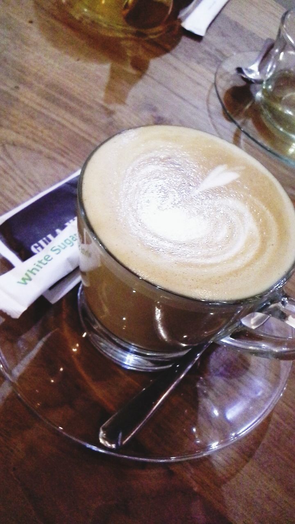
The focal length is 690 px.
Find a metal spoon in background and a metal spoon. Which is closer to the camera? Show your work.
Metal spoon in background: pixel (257, 65), depth ≈ 50.0 cm
Metal spoon: pixel (157, 394), depth ≈ 31.9 cm
Depths: 31.9 < 50.0
Closer: metal spoon
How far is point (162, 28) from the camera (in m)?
0.51
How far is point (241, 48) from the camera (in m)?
0.52
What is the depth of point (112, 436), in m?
0.30
